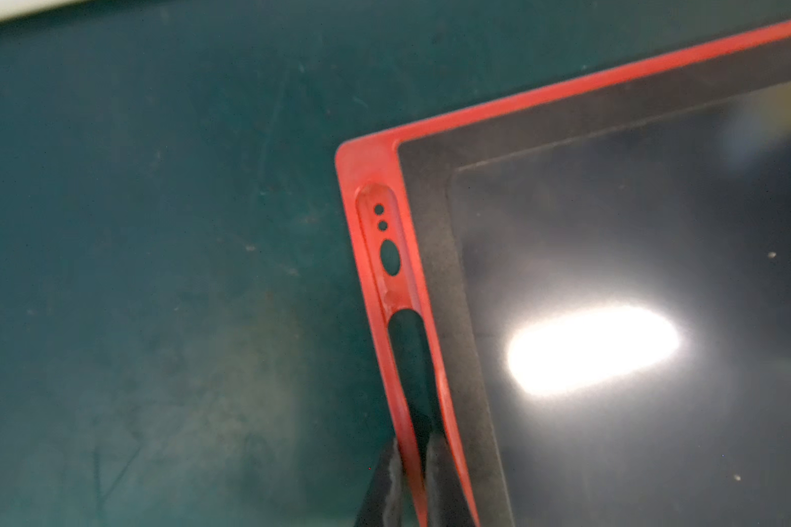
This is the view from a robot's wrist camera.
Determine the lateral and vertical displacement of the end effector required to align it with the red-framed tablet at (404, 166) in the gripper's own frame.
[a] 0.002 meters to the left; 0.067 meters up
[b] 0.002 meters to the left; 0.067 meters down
[a] 0.002 meters to the left; 0.067 meters up
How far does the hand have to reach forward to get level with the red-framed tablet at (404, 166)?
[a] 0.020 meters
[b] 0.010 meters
[a] 0.020 meters
